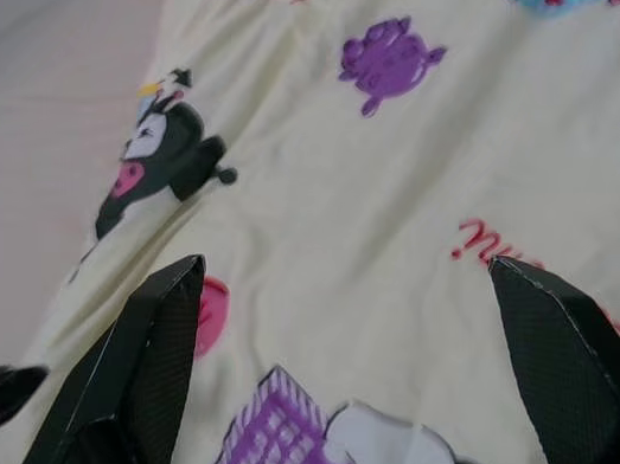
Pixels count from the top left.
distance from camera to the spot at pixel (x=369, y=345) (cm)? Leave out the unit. 34.5
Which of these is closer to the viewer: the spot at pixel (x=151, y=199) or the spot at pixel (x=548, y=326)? spot at pixel (x=548, y=326)
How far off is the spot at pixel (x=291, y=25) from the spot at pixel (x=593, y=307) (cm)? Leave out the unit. 52.1
